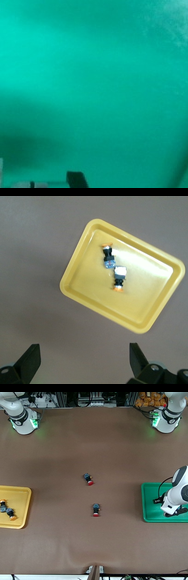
How far off is point (86, 22) from whoever took this picture? A rough figure will do.
The distance between the lens and point (86, 22) is 16 cm.
If you stretched a string from point (181, 28) straight to point (86, 22), how long would it be? A rough figure will do.
Point (181, 28) and point (86, 22) are 4 cm apart.
I wonder if point (178, 14) is further away from the camera than point (112, 187). (yes/no)
No.
Checking: how far is point (156, 35) from my camera right now? A rough figure will do.
Along the camera's viewing axis, point (156, 35) is 17 cm out.
Compute the depth of point (181, 28) in camera coordinates. A rough figure will do.
From the viewpoint of this photo, point (181, 28) is 16 cm away.
Give me the range from the camera to point (86, 17). A rough figure will do.
In camera coordinates, point (86, 17) has a depth of 16 cm.
I want to know how far point (131, 53) is from the camera. A rough figure will do.
The picture puts point (131, 53) at a depth of 17 cm.
